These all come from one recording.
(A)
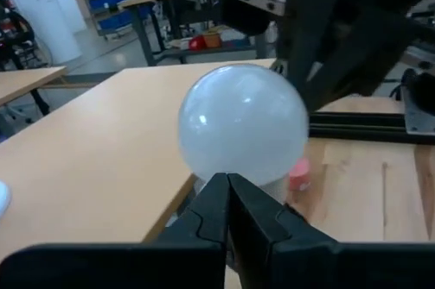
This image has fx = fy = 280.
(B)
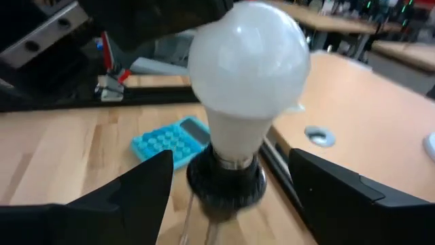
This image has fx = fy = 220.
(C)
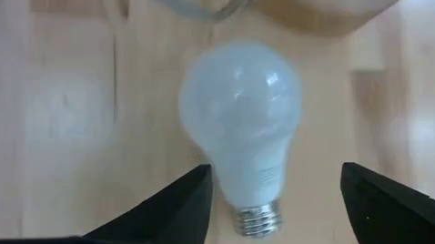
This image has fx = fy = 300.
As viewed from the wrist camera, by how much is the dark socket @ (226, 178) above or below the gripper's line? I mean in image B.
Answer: In the wrist camera image, the vertical offset of the dark socket @ (226, 178) from the gripper's pointing line is 2.6cm down.
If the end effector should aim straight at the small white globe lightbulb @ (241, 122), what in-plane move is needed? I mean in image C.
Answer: Lining up the fingers on the small white globe lightbulb @ (241, 122) means moving them 1.7cm to the left and 0.9cm up.
